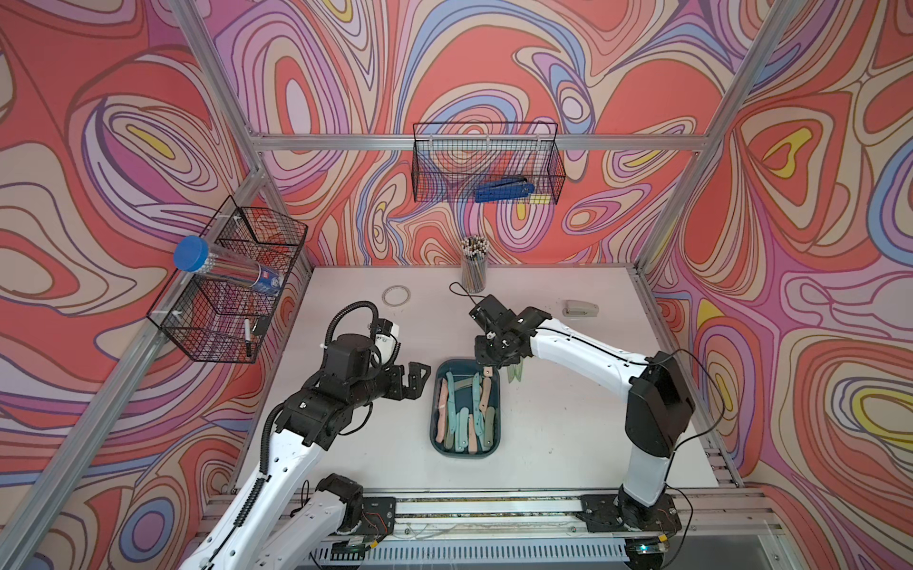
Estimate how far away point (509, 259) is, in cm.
125.8
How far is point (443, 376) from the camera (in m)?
0.94
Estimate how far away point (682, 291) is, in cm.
104.9
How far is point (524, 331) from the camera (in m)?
0.61
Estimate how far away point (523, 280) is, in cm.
120.2
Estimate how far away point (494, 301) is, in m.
0.69
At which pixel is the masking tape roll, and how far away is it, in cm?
(409, 295), 114.7 cm
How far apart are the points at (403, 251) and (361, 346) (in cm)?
72.0
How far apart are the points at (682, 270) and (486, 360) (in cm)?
71.0
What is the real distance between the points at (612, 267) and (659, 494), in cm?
80.4
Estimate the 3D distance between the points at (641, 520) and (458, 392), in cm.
47.1
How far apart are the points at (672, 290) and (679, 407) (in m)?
0.72
